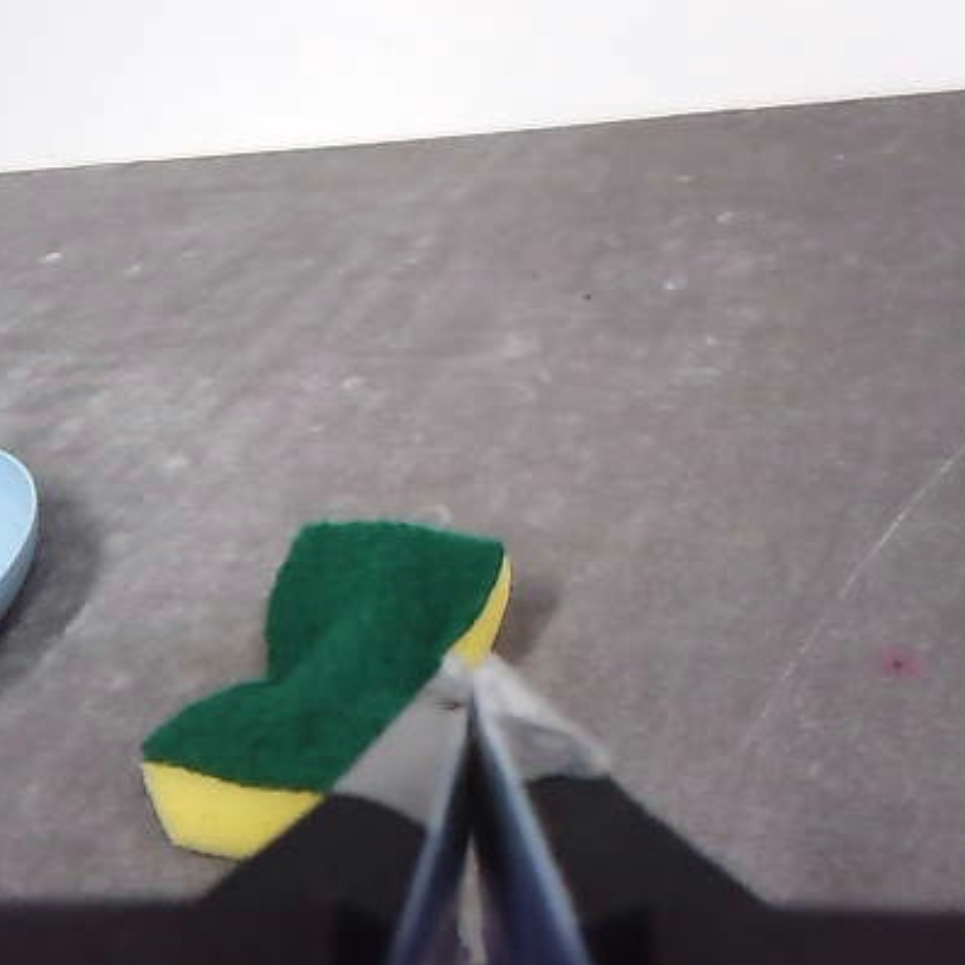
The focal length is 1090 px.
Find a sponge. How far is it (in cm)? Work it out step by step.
Pixel: (375, 594)
Opposite edges: (153, 804), (461, 533)
Apparent span = √((461 - 153)² + (804 - 533)²) = 410 px
Physical span ≈ 11.1 cm
Distance = focal length × physical span / apparent span = 1090 × 11.1 / 410 = 29.5 cm
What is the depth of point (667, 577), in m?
0.34
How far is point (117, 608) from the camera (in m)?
0.38
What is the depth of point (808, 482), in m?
0.37
